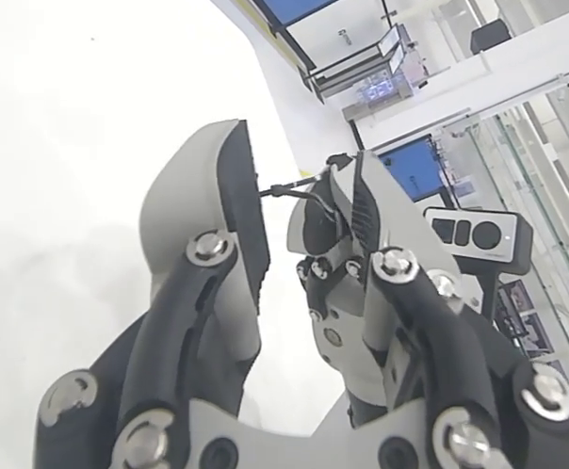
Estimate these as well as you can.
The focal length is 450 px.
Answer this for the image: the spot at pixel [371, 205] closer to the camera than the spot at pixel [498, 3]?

yes

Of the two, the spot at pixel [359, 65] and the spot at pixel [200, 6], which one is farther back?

the spot at pixel [359, 65]

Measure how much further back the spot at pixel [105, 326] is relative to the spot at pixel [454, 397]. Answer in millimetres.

~203 mm

